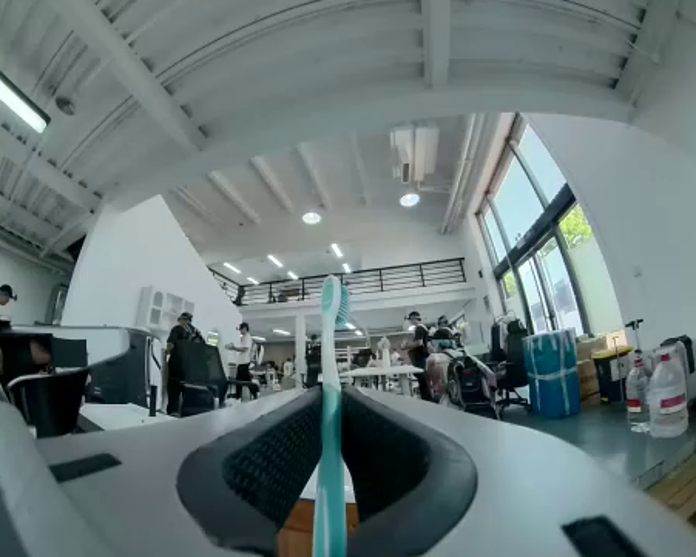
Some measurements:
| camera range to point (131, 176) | 165 cm. |
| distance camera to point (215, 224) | 730 cm. |
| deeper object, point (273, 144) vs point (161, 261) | Point (161, 261). |
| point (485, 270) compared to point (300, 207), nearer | Point (485, 270). |
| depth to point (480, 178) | 447 cm. |
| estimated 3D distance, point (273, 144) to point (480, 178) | 469 cm. |
